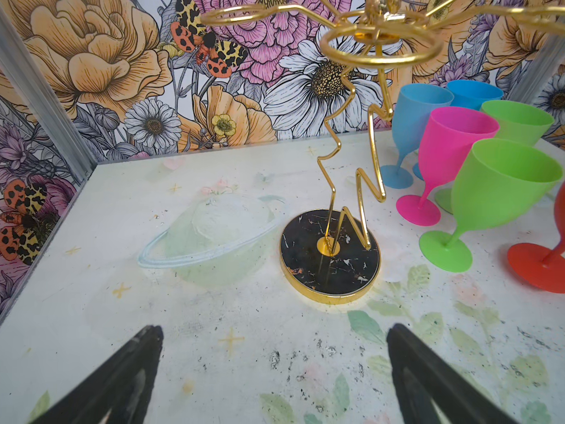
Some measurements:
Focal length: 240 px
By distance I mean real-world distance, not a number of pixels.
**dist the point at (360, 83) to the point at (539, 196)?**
0.446 m.

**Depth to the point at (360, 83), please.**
0.595 m.

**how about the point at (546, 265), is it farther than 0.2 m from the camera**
Yep.

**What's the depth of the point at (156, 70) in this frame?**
0.496 m.

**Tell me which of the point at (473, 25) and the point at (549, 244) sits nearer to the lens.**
The point at (549, 244).

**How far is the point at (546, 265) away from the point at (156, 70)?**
0.746 m.

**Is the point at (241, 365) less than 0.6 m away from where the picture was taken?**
Yep.

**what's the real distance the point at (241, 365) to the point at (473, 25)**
0.804 m.

